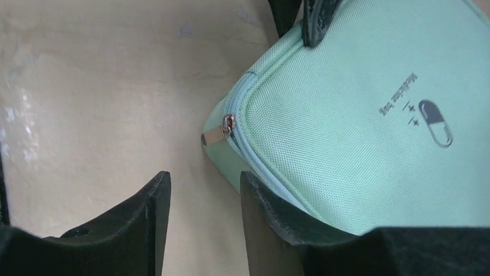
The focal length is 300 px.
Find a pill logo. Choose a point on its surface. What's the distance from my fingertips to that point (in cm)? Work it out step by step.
Where the fingertips would meet: pixel (205, 176), depth ≈ 15.0 cm
Pill logo: pixel (436, 125), depth ≈ 22.7 cm
Ahead = object depth - fingertip depth = 22.7 - 15.0 = 7.7 cm
Right of the fingertips ≈ 18.0 cm
Down from the fingertips ≈ -3.2 cm
Distance = sqrt(ahead^2 + right^2 + down^2) = sqrt(7.7^2 + 18.0^2 + (-3.2)^2) = 19.8 cm
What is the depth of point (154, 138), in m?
0.28
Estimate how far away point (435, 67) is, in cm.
23.6
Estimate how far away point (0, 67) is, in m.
0.26
